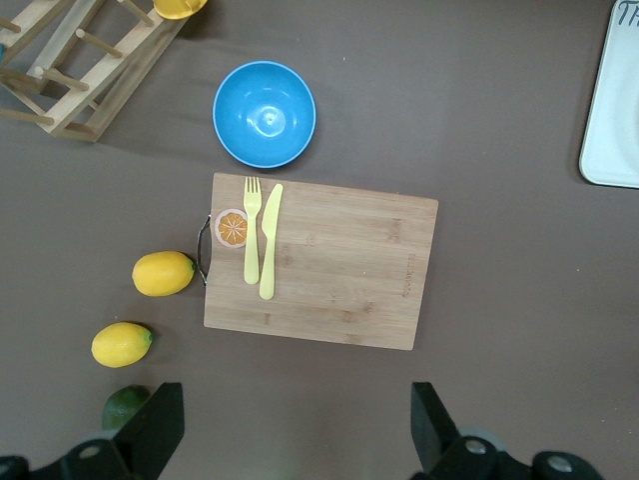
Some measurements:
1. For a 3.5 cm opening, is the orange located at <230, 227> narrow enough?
No.
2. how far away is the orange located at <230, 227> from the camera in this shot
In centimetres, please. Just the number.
56.6
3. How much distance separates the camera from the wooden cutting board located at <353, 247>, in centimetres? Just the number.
57.6
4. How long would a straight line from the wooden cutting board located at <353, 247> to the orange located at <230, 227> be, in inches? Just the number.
7.3
